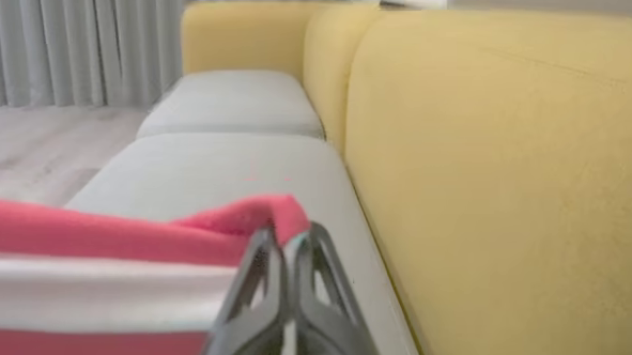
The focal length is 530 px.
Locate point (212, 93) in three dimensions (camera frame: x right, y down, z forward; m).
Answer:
(-0.370, -0.298, 1.875)

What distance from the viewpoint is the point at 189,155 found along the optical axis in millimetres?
1134

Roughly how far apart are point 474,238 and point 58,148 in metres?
2.319

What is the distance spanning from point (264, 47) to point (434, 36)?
1.771 m

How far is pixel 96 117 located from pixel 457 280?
288.1 centimetres

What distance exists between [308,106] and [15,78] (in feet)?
7.850

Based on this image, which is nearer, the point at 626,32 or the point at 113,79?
the point at 626,32

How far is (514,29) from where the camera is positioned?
63.3 cm

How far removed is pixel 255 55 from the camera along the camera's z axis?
8.229 ft

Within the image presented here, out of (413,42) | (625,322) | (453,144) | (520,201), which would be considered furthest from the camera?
(413,42)

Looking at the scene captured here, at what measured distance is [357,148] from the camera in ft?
3.973

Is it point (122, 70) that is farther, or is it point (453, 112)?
point (122, 70)

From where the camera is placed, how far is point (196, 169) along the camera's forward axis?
1043 mm

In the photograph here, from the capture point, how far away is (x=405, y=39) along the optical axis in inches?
37.17

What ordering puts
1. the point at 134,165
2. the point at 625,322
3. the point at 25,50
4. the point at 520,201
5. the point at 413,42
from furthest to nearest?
the point at 25,50
the point at 134,165
the point at 413,42
the point at 520,201
the point at 625,322

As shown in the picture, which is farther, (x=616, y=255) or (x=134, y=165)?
(x=134, y=165)

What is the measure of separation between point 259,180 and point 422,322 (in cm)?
43.6

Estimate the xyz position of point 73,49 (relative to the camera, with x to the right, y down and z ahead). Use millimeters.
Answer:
(-1501, -791, 3208)

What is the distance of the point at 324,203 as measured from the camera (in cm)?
92.4

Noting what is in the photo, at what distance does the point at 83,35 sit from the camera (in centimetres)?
319.2

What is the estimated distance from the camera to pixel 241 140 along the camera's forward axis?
1289mm

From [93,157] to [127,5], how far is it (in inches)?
52.77

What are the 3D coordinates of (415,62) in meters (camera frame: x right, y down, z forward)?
(0.153, -0.177, 0.832)
